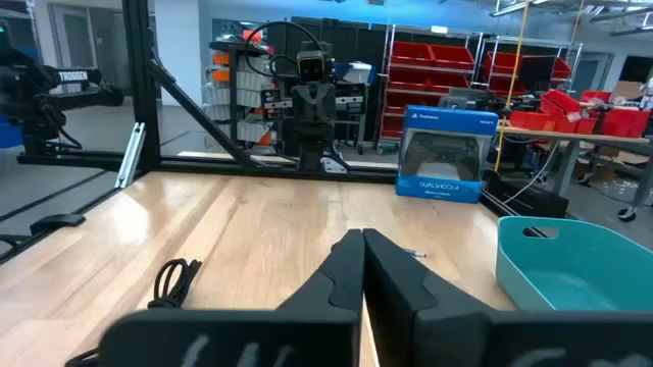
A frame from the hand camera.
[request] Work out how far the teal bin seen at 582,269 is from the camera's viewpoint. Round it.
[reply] 42 cm
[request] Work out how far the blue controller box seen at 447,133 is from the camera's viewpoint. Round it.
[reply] 63 cm
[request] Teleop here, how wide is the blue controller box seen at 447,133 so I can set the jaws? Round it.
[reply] 16 cm
